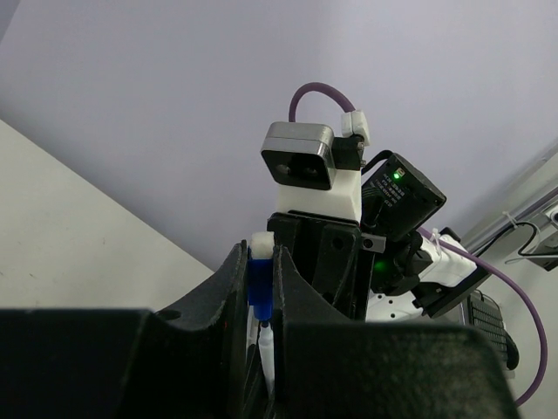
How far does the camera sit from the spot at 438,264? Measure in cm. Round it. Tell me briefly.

I'd say 41 cm.

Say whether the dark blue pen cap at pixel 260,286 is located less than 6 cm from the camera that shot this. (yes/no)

No

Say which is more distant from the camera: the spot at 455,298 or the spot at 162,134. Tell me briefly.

The spot at 162,134, I'd say.

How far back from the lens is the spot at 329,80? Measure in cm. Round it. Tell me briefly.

67 cm, roughly.

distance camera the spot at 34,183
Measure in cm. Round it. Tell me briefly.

Approximately 61 cm.

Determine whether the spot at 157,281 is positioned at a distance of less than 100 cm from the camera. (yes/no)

Yes

